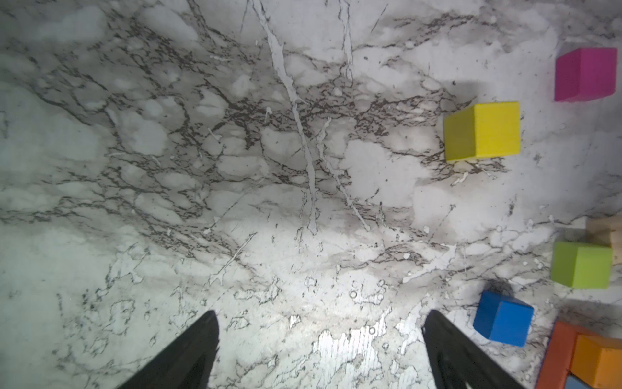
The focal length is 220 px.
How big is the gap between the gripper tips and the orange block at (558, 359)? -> 215 millimeters, roughly.
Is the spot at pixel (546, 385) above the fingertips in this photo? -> No.
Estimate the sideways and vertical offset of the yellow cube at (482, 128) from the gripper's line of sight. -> About 100 millimeters to the right and 64 millimeters up.
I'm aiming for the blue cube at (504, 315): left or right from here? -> It's right for the blue cube at (504, 315).
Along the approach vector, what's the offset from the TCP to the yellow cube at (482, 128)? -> Still 73 millimeters.
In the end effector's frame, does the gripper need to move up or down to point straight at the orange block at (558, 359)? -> To aim directly at the orange block at (558, 359), the end effector must shift, in its own frame, down.
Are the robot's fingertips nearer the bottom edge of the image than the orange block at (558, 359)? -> No.
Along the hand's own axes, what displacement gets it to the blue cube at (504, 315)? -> Measured from the fingertips in gripper coordinates, the blue cube at (504, 315) lies 134 millimeters to the right, 52 millimeters down and 43 millimeters forward.
